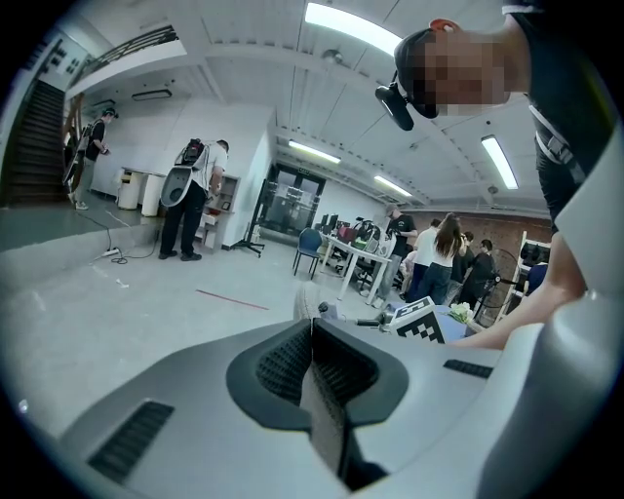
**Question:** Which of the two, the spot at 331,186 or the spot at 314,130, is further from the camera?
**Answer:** spot at 331,186

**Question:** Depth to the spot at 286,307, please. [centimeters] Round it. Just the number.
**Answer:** 151

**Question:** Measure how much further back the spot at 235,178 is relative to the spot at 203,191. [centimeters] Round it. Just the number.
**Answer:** 80

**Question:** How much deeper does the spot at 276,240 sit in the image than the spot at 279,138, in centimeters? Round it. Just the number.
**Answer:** 148

